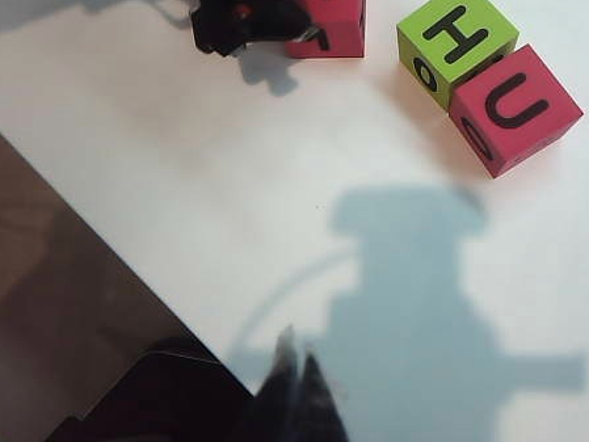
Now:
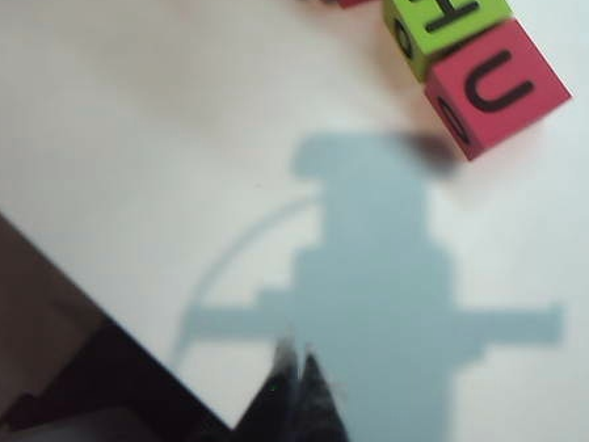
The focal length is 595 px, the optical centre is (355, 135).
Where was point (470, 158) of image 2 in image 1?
[493, 174]
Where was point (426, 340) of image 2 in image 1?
[453, 343]
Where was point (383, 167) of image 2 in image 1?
[412, 182]
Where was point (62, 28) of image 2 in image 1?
[126, 60]
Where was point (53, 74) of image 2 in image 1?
[117, 100]
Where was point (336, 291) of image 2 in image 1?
[368, 296]
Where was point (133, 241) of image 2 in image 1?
[185, 249]
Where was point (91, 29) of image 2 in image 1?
[151, 61]
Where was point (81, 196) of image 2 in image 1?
[140, 208]
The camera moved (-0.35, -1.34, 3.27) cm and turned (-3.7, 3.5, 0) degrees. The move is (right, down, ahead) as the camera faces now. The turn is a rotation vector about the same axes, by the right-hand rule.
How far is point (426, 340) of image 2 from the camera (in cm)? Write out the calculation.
Same point in image 1: (453, 343)
Lens distortion: small
Without the rotation = (453, 343) rotated by (3.7, -3.5, 0) degrees = (414, 299)
Shift in y = 299 − 340 = -41 px
Pixels from centre = 299 − 135 = 164 px
Depth = (focal length × move down − pixels from centre × move ahead) / shift = (595 × (-1.34) − 164 × 3.27) / (-41) = (-797.3 − 536.28) / (-41) = -1333.58 / (-41) = 32.5 cm
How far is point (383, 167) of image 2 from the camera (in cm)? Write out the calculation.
Same point in image 1: (412, 182)
Lens distortion: small
Without the rotation = (412, 182) rotated by (3.7, -3.5, 0) degrees = (375, 143)
Shift in y = 143 − 167 = -24 px
Pixels from centre = 143 − 135 = 8 px
Depth = (focal length × move down − pixels from centre × move ahead) / shift = (595 × (-1.34) − 8 × 3.27) / (-24) = (-797.3 − 26.16) / (-24) = -823.46 / (-24) = 34.3 cm
